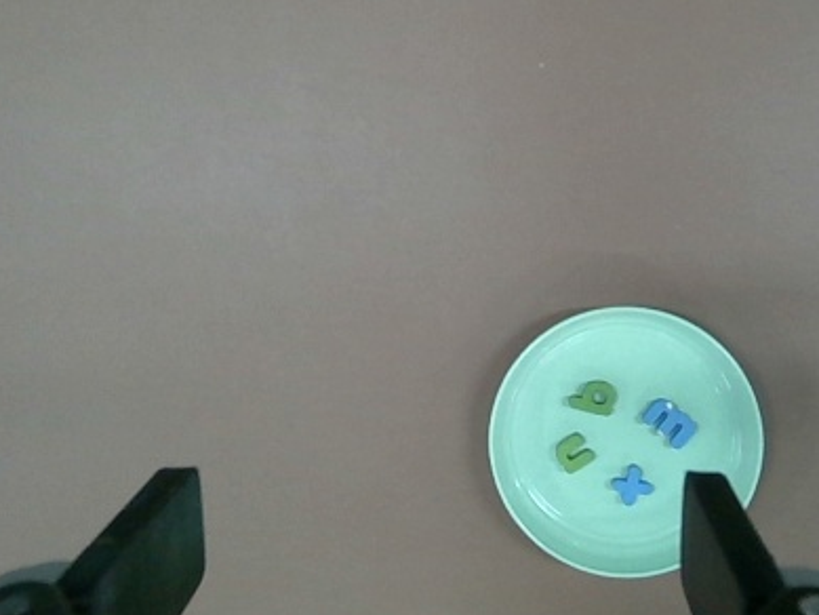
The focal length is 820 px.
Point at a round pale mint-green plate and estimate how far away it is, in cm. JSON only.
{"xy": [563, 483], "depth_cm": 62.1}
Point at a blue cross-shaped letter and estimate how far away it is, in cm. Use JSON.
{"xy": [628, 485], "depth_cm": 61.3}
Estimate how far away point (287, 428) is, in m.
0.634
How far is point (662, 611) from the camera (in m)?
0.623
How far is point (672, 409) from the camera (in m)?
0.613
